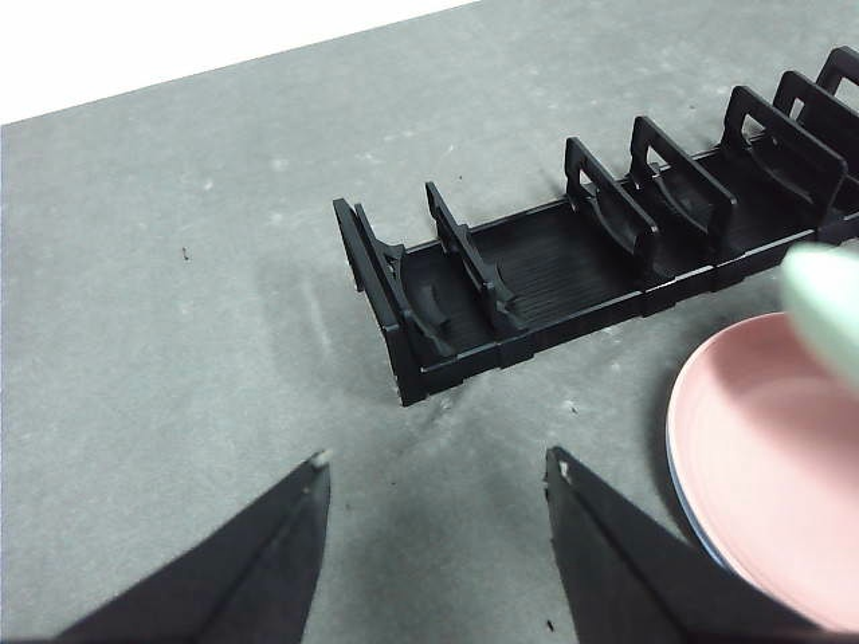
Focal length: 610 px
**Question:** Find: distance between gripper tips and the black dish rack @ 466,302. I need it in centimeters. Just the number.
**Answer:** 30.4

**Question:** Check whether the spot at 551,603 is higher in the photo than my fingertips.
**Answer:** no

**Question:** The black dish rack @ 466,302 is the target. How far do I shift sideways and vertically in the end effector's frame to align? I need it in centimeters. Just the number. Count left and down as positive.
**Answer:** [-1.8, 6.4]

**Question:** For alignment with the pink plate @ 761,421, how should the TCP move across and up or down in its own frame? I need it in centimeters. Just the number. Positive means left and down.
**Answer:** [-18.4, 10.6]

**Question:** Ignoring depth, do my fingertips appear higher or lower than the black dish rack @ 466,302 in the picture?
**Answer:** lower

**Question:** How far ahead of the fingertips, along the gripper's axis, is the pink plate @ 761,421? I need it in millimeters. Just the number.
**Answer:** 205

